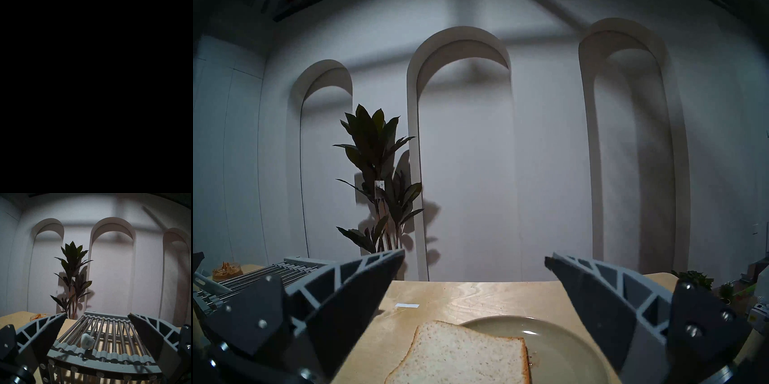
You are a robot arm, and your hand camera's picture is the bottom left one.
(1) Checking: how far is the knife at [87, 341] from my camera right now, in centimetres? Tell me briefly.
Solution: In this image, the depth of the knife at [87, 341] is roughly 12.3 cm.
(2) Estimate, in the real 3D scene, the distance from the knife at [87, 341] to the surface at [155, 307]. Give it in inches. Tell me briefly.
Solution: Taking depth into account, the knife at [87, 341] and the surface at [155, 307] are 67.8 in apart.
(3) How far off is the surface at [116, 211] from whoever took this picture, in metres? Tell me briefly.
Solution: The range from the camera to the surface at [116, 211] is 1.530 m.
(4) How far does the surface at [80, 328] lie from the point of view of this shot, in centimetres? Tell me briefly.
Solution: The distance from the camera to the surface at [80, 328] is 22.6 cm.
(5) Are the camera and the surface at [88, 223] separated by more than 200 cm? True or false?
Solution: False
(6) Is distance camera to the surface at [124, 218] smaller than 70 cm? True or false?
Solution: False
